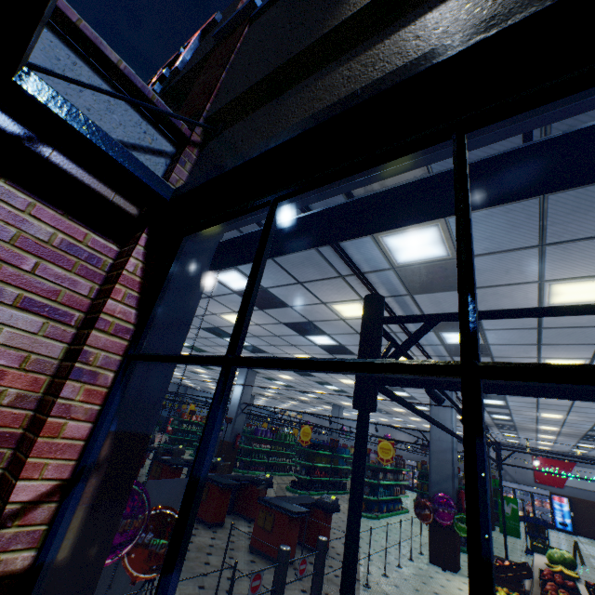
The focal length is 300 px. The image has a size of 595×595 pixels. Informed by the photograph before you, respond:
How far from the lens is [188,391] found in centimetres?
3347

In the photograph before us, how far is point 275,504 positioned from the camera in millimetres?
6535

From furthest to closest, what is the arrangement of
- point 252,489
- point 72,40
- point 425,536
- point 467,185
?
point 425,536 > point 252,489 > point 72,40 > point 467,185

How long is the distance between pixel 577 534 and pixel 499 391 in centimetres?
2962

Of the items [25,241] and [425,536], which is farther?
[425,536]

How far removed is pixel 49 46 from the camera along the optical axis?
6.93 feet

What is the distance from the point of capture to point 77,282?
7.20ft

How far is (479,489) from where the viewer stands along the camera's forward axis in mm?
761

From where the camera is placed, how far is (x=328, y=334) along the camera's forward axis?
7.96 meters

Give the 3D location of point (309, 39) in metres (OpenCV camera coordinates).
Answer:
(0.09, -2.01, 2.31)

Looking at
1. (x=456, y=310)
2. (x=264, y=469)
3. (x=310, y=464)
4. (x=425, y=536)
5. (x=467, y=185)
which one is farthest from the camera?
(x=264, y=469)

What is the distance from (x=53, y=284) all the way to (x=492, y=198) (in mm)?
2739

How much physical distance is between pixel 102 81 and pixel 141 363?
2270 millimetres

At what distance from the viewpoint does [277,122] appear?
7.21 ft

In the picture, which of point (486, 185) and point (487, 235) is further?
point (487, 235)

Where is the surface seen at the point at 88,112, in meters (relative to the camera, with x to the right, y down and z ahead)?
(-1.60, -1.42, 2.28)

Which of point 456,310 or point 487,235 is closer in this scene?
point 487,235

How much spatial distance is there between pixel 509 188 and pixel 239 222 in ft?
5.71

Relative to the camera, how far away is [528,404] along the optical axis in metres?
10.8

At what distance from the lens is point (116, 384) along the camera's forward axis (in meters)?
2.07

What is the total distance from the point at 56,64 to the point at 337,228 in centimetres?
235

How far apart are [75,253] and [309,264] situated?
3.30 meters

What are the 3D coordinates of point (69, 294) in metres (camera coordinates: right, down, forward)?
(-1.65, -0.02, 2.15)
